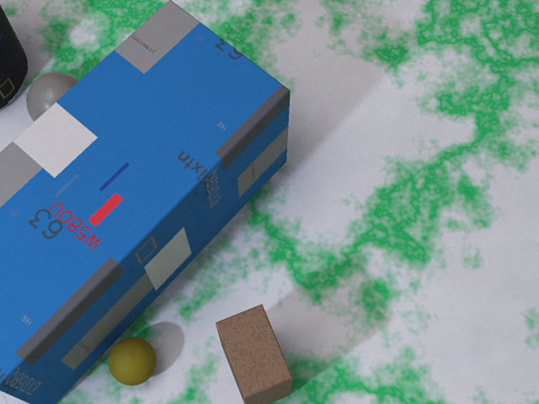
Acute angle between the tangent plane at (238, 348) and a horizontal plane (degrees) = 0°
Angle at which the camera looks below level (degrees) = 68°
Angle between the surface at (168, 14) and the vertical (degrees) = 90°
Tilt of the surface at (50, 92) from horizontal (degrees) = 9°
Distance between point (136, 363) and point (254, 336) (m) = 0.08 meters
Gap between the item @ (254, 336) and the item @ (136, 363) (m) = 0.04 meters
